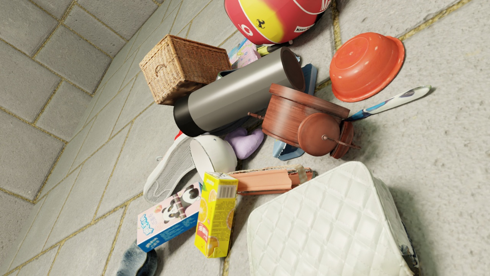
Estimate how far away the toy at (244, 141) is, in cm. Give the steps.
Edges: (233, 149), (261, 129)
Real size parallel to the image plane ≈ 7.1 cm
Apparent size = √((261 − 233)² + (149 − 129)²) = 34 px
Focal length ≈ 350 px
Distance = focal length × real size / apparent size = 350 × 7.1 / 34 = 73.1 cm
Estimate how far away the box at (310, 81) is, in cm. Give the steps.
Edges: (303, 66), (287, 160)
Real size parallel to the image plane ≈ 17.3 cm
Apparent size = √((303 − 287)² + (160 − 66)²) = 95 px
Distance = focal length × real size / apparent size = 350 × 17.3 / 95 = 63.7 cm
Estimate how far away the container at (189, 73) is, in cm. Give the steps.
Edges: (152, 94), (226, 51)
Real size parallel to the image plane ≈ 19.7 cm
Apparent size = √((226 − 152)² + (94 − 51)²) = 86 px
Distance = focal length × real size / apparent size = 350 × 19.7 / 86 = 80.2 cm
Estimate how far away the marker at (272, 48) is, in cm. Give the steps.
Edges: (256, 50), (292, 43)
Real size parallel to the image plane ≈ 8.9 cm
Apparent size = √((292 − 256)² + (50 − 43)²) = 37 px
Distance = focal length × real size / apparent size = 350 × 8.9 / 37 = 84.2 cm
